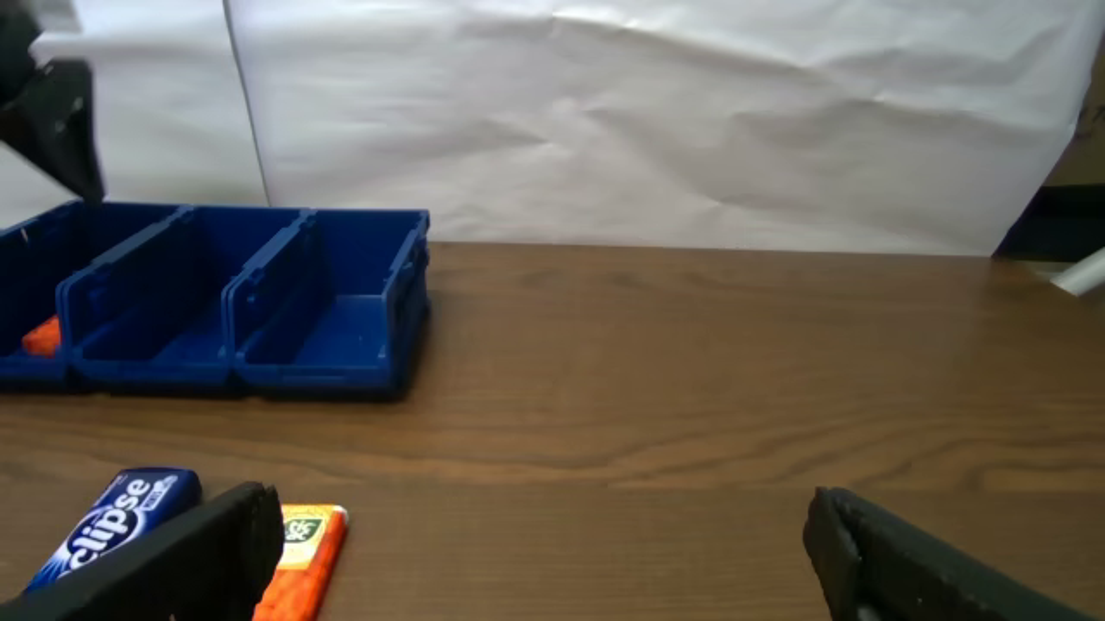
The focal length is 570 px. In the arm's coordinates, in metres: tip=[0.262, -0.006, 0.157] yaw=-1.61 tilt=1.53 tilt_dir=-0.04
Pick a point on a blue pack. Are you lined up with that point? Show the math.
Blue pack: pixel (109, 520)
Going straight down, the gripper lands: below the picture
Gap right in the picture ≈ -0.200 m
Gap up in the picture ≈ 0.101 m
Picture right, in the arm's axes = (cos(yaw), sin(yaw)) = (cos(-1.61), sin(-1.61)) = (-0.039, -0.999)
Picture up, in the arm's axes = (-sin(yaw), cos(yaw)) = (0.999, -0.039)
Move = gap right · picture right + gap up · picture up = -0.200 · (-0.039, -0.999) + 0.101 · (0.999, -0.039) = (0.109, 0.196) m
New position = tip + move = (0.262, -0.006) + (0.109, 0.196) = (0.371, 0.190) m
Distance to move = √(0.109² + 0.196²) = 0.224 m
Lined up (within 0.02 m)? 0.224 ≥ 0.02, so no
